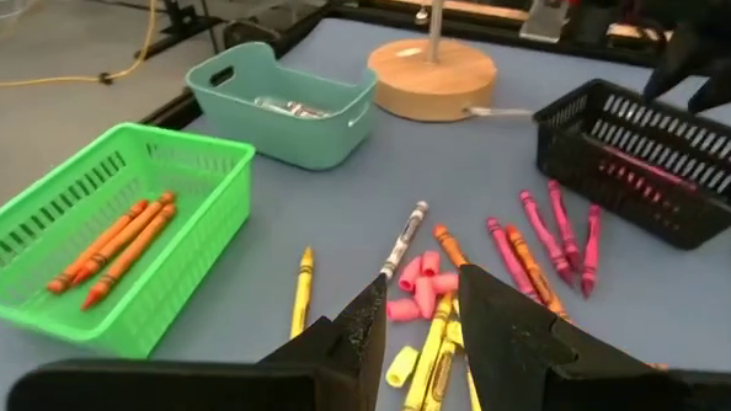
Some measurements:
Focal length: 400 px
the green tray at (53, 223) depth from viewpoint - 255 millimetres
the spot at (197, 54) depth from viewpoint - 2484 millimetres
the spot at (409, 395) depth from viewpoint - 204 millimetres
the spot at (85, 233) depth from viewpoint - 275 millimetres
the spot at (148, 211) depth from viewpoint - 298 millimetres
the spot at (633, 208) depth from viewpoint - 290 millimetres
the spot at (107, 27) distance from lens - 2797 millimetres
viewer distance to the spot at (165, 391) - 35 millimetres
